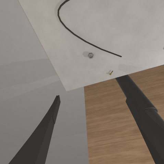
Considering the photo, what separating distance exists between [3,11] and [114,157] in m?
1.377

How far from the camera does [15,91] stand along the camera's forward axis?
1.404m

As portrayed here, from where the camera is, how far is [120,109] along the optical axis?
2.121 feet

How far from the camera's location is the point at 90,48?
31.2 centimetres

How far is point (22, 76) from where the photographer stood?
1270 millimetres

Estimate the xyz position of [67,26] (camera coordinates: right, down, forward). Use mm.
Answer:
(-41, -155, 278)

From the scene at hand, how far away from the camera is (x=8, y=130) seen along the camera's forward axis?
190.8 cm

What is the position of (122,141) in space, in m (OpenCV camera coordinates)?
(0.201, 0.297, 0.496)

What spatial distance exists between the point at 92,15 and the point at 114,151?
0.562 m

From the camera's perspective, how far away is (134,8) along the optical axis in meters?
0.259

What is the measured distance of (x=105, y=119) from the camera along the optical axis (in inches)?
24.62

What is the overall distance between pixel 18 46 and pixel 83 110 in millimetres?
1240

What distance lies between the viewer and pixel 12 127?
1858 millimetres

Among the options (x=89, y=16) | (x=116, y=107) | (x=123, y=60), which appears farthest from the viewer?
(x=116, y=107)

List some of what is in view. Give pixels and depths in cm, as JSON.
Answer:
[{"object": "nut", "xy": [92, 56], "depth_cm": 32.2}]

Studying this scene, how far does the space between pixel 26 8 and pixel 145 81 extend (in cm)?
84.2

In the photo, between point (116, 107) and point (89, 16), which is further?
point (116, 107)
